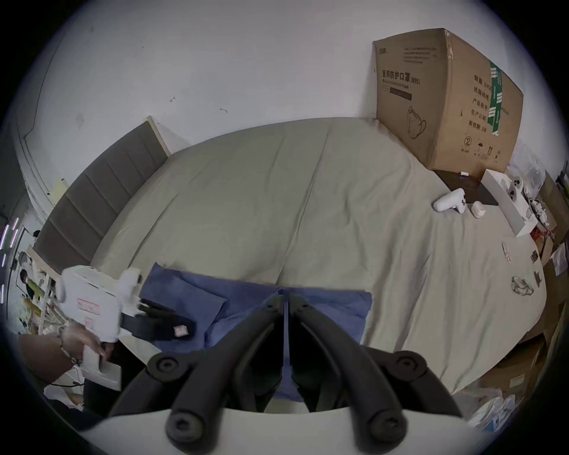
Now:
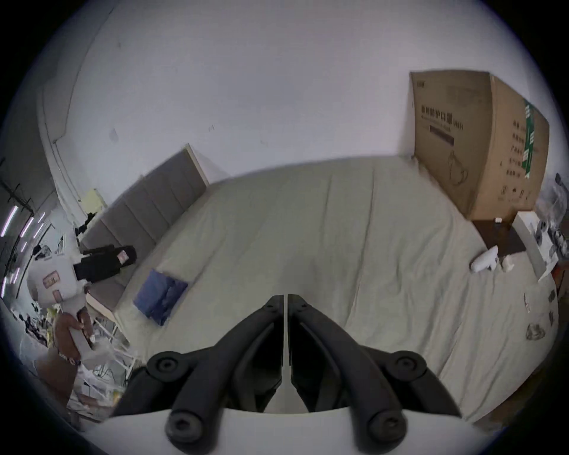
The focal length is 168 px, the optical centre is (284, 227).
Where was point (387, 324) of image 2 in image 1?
[335, 257]
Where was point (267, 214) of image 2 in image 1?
[218, 169]
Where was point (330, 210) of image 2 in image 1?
[279, 158]
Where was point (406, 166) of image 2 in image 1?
[365, 125]
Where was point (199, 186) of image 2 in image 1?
[160, 156]
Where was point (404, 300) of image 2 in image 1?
[354, 231]
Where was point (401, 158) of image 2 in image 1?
[361, 119]
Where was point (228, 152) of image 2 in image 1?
[188, 120]
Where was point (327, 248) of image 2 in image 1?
[271, 189]
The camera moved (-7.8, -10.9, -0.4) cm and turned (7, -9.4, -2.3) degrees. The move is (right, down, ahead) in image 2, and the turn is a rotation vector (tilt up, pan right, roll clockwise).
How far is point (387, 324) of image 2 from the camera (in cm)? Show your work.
Match in image 1: (335, 257)
Lens distortion: too large to triangulate
Depth by eye ≈ 26.6 cm
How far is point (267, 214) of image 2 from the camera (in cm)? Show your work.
Match in image 1: (218, 169)
Lens distortion: too large to triangulate
Depth by eye ≈ 66.8 cm
